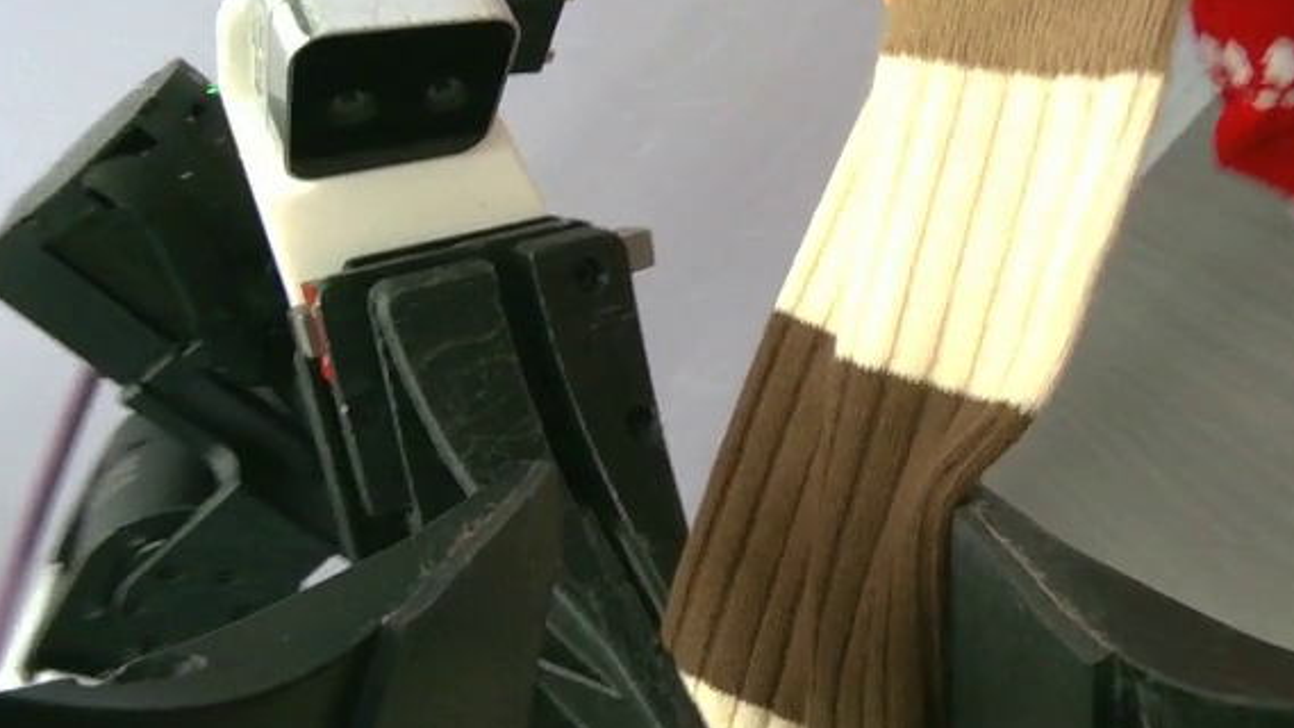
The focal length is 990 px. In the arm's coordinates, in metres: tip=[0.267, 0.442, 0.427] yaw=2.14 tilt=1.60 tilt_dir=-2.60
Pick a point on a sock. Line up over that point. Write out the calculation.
Sock: pixel (922, 328)
Where the gripper would land: (763, 508)
Gap right in the image ≈ 0.037 m
Gap up in the image ≈ 0.008 m
Image right, in the arm's axes = (cos(yaw), sin(yaw)) = (cos(2.14), sin(2.14)) = (-0.539, 0.842)
Image up, in the arm's axes = (-sin(yaw), cos(yaw)) = (-0.842, -0.539)
Move = gap right × image right + gap up × image up = 0.037 × (-0.539, 0.842) + 0.008 × (-0.842, -0.539) = (-0.027, 0.027) m
New position = tip + move = (0.267, 0.442) + (-0.027, 0.027) = (0.240, 0.469) m
Length of the move = √((-0.027)² + 0.027²) = 0.038 m
Lined up to begin with (within 0.02 m)? 0.038 ≥ 0.02, so no
